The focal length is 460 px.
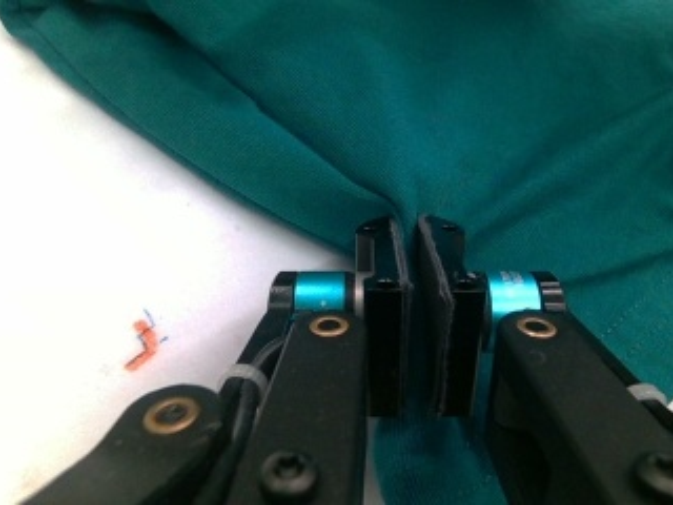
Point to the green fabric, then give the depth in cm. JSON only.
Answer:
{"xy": [552, 127], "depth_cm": 12.6}

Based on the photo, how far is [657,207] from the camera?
118 mm

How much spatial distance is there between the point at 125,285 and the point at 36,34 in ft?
0.274

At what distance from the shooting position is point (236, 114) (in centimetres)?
11.5

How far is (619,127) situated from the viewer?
0.126m

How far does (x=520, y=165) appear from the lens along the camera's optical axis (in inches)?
4.63

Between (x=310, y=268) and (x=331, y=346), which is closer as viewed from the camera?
(x=331, y=346)

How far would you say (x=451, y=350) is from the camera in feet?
0.260

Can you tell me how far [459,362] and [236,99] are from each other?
0.085 metres

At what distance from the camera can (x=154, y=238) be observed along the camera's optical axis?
0.118 meters

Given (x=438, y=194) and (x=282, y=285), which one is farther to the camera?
(x=438, y=194)

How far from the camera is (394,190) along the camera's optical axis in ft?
0.339

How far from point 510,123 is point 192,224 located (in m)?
0.091

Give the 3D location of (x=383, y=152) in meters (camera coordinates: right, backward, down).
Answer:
(0.011, -0.107, -0.023)

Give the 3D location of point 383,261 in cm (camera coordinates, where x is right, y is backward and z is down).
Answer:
(0.9, -8.5, 0.2)

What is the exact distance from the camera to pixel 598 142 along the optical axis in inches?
4.79

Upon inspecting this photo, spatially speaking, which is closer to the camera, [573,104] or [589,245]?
[589,245]
